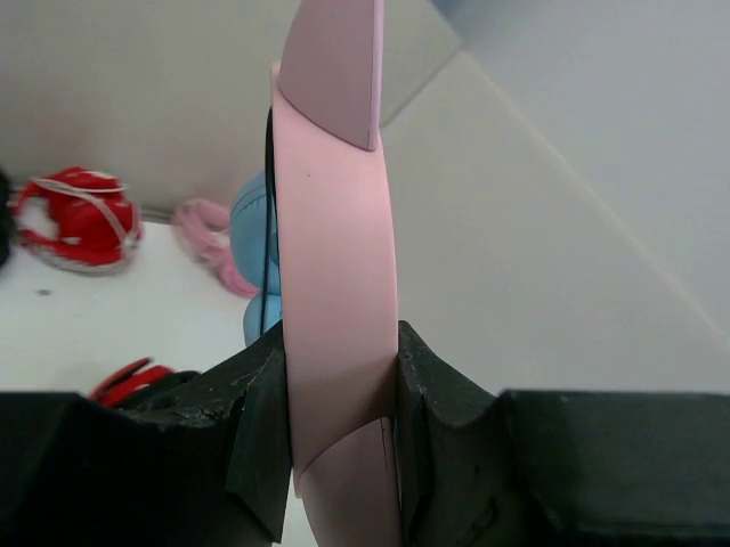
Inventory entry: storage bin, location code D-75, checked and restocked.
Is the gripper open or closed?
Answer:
The gripper is closed around an object.
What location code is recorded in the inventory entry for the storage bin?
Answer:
The recorded location code is D-75.
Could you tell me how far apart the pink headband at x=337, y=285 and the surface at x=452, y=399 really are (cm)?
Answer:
4.2
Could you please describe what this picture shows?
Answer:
A black gripper holds a smooth, curved pink object above a white surface on which blurry red, pink and blue items are lying near a pale wall.
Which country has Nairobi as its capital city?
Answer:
Kenya
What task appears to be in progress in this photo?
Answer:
Picking up or moving a pink object
